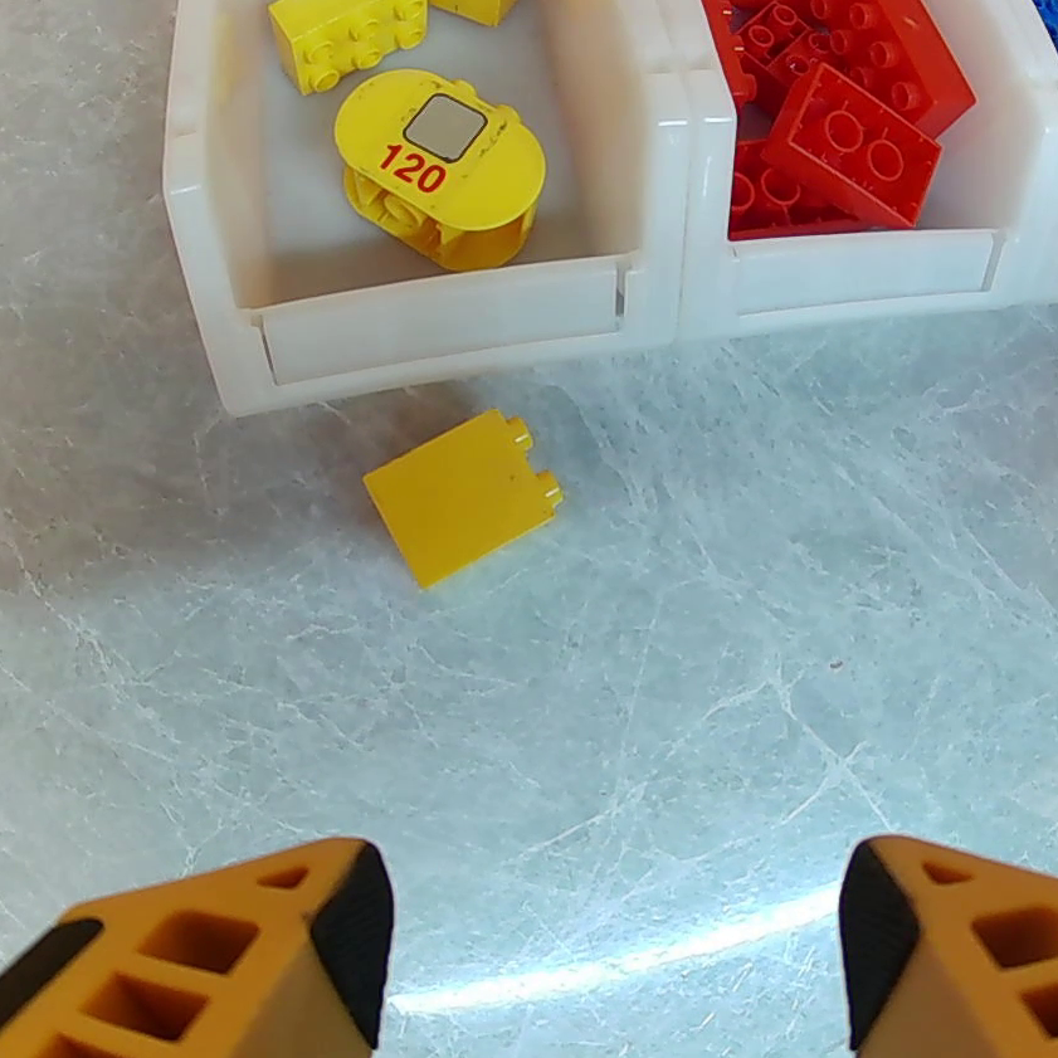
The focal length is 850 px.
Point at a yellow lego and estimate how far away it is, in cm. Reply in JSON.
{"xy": [462, 496], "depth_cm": 20.7}
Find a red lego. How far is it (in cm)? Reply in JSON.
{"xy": [842, 142], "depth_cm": 23.3}
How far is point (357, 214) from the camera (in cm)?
24.4
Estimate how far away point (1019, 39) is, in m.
0.211
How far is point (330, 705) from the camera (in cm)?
22.1
